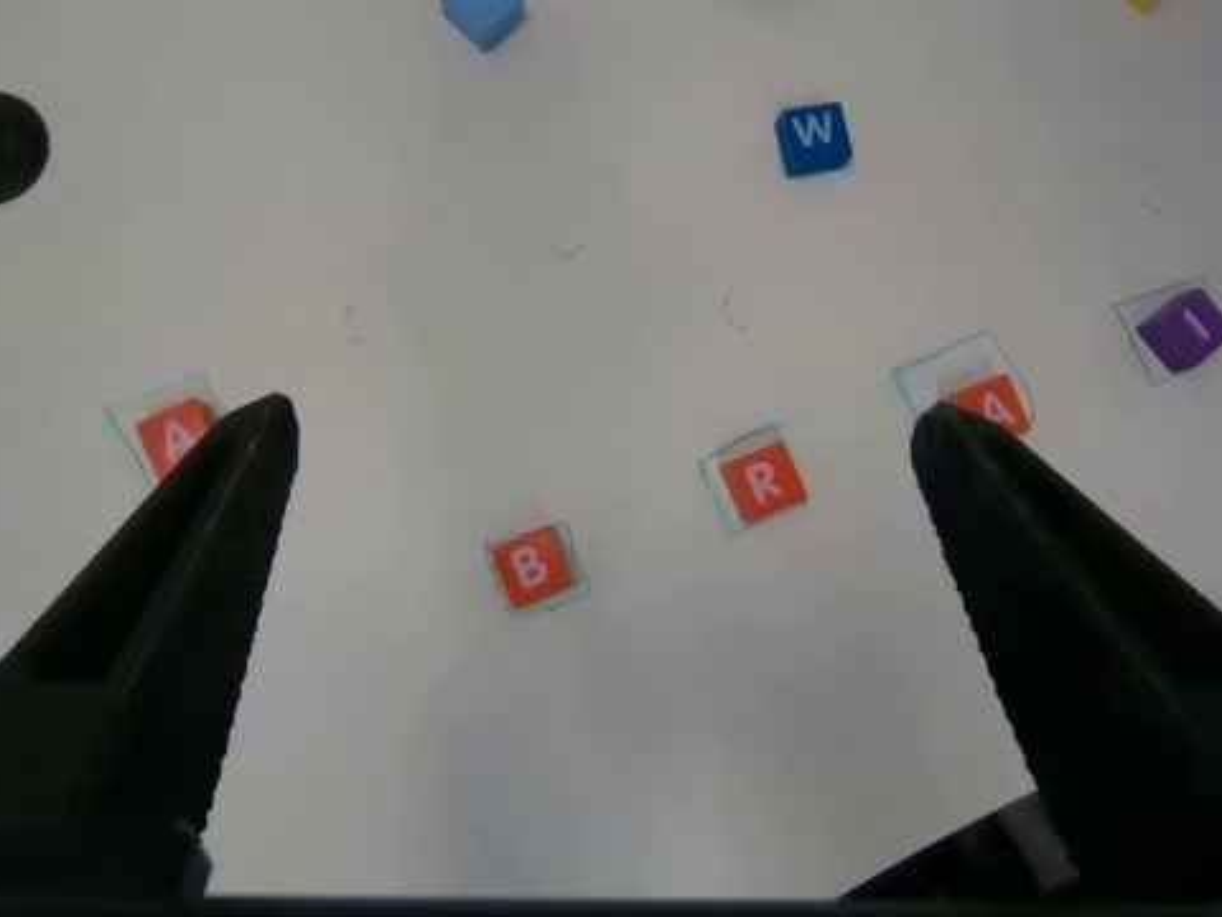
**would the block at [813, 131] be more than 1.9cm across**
Yes.

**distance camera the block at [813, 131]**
401mm.

